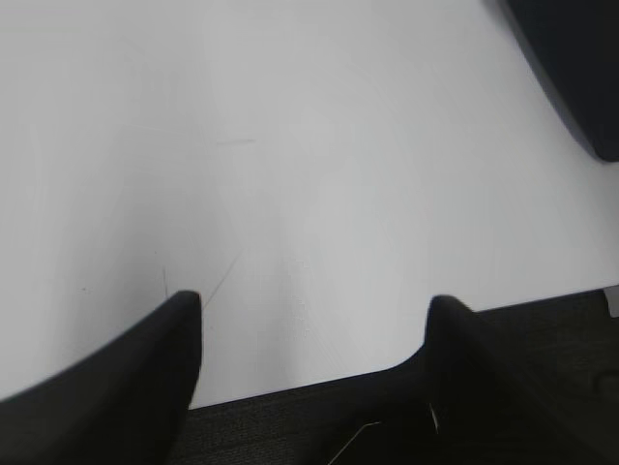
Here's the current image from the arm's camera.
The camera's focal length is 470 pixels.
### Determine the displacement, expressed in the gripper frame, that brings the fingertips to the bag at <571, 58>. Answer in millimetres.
right by 211; up by 55; forward by 319

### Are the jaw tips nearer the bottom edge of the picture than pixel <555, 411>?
no

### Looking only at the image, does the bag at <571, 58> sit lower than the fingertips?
no

